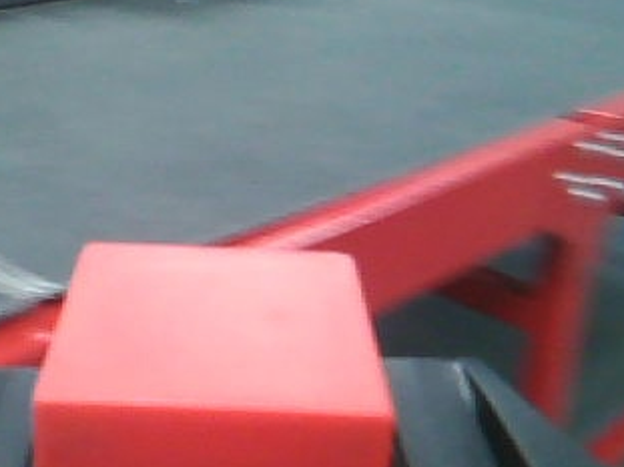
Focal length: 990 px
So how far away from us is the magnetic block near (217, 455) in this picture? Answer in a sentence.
Along the camera's viewing axis, the magnetic block near (217, 455) is 9.5 cm out.
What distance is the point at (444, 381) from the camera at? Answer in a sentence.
The camera sees the point at (444, 381) at a depth of 11.1 cm.
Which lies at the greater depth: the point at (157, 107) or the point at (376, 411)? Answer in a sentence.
Comparing how far the point at (157, 107) and the point at (376, 411) are from the camera, the farther is the point at (157, 107).
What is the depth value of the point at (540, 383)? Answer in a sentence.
Relative to the camera, the point at (540, 383) sits at a depth of 109.8 cm.
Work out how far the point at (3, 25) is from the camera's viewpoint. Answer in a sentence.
Relative to the camera, the point at (3, 25) sits at a depth of 134.7 cm.
